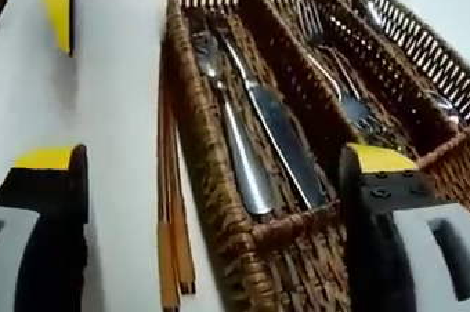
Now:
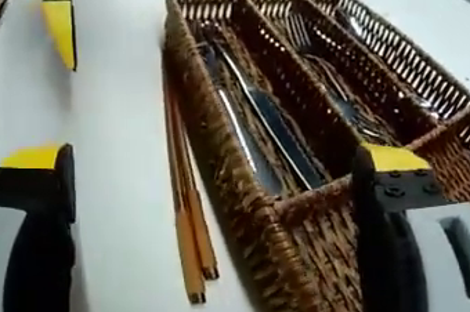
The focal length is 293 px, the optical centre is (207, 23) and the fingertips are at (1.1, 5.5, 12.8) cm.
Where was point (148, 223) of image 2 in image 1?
[135, 230]
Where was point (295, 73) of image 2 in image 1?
[300, 68]
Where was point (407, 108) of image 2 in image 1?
[424, 109]
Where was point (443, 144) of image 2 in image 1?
[461, 149]
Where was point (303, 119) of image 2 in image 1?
[307, 120]
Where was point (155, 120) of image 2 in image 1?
[149, 119]
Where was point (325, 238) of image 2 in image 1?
[318, 257]
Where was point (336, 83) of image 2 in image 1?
[349, 78]
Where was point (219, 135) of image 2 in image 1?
[203, 142]
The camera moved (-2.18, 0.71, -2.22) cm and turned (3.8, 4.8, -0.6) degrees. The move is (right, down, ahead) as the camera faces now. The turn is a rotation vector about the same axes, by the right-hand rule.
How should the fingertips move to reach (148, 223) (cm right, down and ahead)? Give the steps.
Match in image 1: (135, 230)
Lens distortion: too large to triangulate
Estimated depth ~ 14.3 cm
Right of the camera ~ -3.5 cm
Down from the camera ~ 12.0 cm
From the fingertips = (right, down, depth) - fingertips = (-3.5, 12.0, 14.3) - (1.1, 5.5, 12.8) = (-4.6, 6.5, 1.5) cm
Between the fingers? no
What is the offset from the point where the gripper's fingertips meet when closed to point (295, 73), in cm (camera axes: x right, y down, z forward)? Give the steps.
Match in image 1: (300, 68)
Lens distortion: small
With the camera's turn undone = (300, 68) rotated by (-3.8, -4.8, 0.6) degrees = (274, 88)
Disparity in x = 274 - 295 = -21 px
Pixels from centre = 274 - 207 = 67 px
Depth = (focal length * move right - pixels from centre * move ahead) / disparity = (293 * (-2.18) - 67 * (-2.22)) / (-21) = (-638.74 - (-148.74)) / (-21) = -490 / (-21) = 23.3 cm
Right of the camera ~ 7.2 cm
Down from the camera ~ 4.1 cm
From the fingertips = (right, down, depth) - fingertips = (7.2, 4.1, 23.3) - (1.1, 5.5, 12.8) = (6.1, -1.4, 10.5) cm
Between the fingers? no
